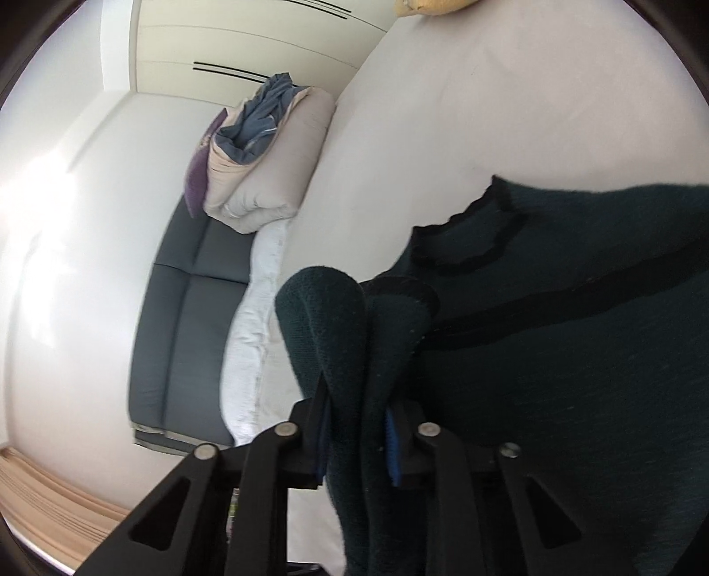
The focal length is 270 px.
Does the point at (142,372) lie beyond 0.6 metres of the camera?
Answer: Yes
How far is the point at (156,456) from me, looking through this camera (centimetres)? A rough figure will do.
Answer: Approximately 110 centimetres.
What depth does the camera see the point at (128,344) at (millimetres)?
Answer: Somewhere near 1179 millimetres.
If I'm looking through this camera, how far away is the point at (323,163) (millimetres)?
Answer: I'd say 790 millimetres.
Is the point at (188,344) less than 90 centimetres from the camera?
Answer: No
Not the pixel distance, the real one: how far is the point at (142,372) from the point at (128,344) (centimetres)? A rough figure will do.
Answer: I'd say 27 centimetres.
